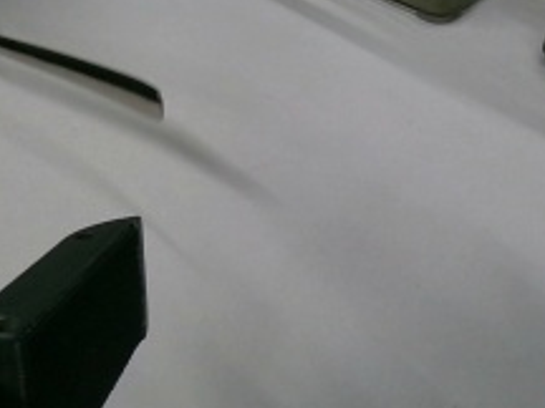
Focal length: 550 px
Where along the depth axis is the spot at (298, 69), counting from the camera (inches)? Estimated at 8.2 inches.
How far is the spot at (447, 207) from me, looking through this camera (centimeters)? Close to 16.0 centimeters.
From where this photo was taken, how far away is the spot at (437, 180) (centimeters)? Roughly 16.7 centimeters from the viewpoint.
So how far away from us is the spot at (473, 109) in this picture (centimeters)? Somewhere near 18.5 centimeters.
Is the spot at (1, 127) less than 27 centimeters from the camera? yes
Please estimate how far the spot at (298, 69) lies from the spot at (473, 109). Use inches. About 2.6 inches.
